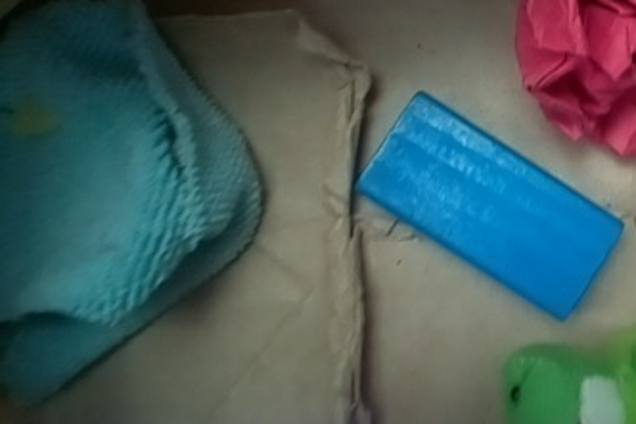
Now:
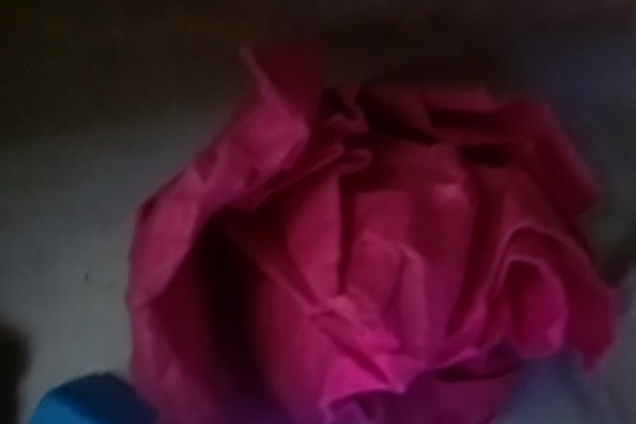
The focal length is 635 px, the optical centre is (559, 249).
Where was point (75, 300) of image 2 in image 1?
[410, 59]
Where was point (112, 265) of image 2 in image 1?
[433, 40]
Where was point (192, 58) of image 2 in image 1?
out of view
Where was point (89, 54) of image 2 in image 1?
out of view
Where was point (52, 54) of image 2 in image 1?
out of view
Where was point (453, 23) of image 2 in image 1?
out of view
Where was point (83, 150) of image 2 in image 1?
out of view
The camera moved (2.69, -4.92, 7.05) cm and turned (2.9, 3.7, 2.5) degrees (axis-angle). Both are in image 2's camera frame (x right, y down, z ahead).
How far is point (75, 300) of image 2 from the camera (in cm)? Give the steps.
Match in image 1: (410, 59)
Lens distortion: too large to triangulate
Depth: about 10.0 cm
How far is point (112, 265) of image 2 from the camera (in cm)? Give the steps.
Match in image 1: (433, 40)
Lens distortion: too large to triangulate
Depth: about 10.2 cm
